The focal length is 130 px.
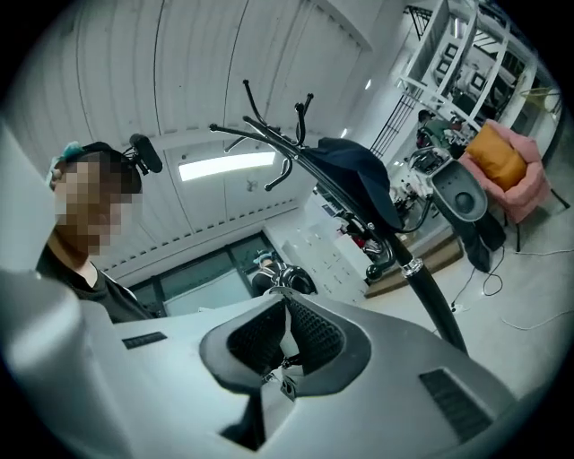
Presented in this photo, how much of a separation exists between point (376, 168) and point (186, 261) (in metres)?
3.210

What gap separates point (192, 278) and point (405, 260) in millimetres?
3085

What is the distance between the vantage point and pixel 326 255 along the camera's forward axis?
2470 mm

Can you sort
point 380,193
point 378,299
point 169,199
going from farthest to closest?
point 378,299
point 169,199
point 380,193

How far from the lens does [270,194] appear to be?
2843 millimetres

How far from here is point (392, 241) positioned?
218 mm

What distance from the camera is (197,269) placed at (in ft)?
7.914

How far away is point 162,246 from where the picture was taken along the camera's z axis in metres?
1.969

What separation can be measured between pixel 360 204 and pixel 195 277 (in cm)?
301.2

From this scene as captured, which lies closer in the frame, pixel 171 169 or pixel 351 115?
pixel 171 169

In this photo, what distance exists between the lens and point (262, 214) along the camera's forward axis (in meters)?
3.083

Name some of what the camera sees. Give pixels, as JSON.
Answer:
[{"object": "thin white strip", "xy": [287, 342]}]

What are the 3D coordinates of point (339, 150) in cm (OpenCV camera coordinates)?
(10.7, -15.8, 24.3)

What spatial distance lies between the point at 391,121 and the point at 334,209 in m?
4.350

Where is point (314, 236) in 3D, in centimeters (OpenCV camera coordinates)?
(55.8, 16.7, 266.8)

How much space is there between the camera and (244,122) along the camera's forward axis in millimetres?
1367

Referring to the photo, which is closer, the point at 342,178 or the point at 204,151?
the point at 342,178

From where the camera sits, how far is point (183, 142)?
1.033 metres
